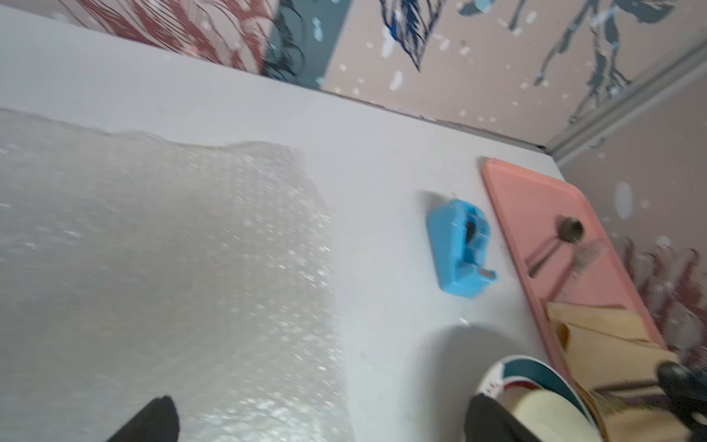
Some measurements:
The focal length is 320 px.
Question: What is the distance between the camera and the spot at pixel (184, 65) in inches?
Answer: Approximately 12.6 inches

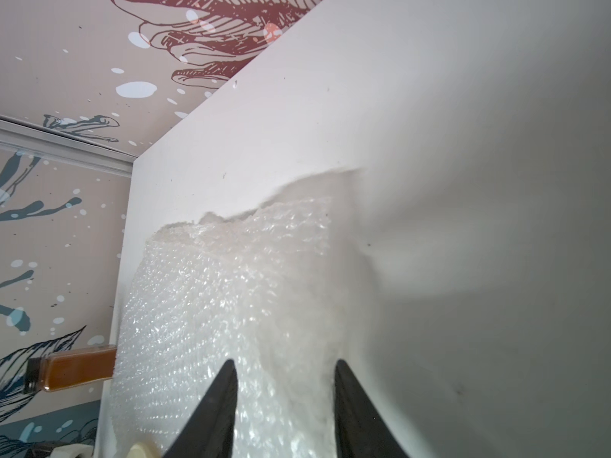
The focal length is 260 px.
Question: What is the distance between the camera and the spot at pixel (493, 176) in inches?
Answer: Approximately 3.4 inches

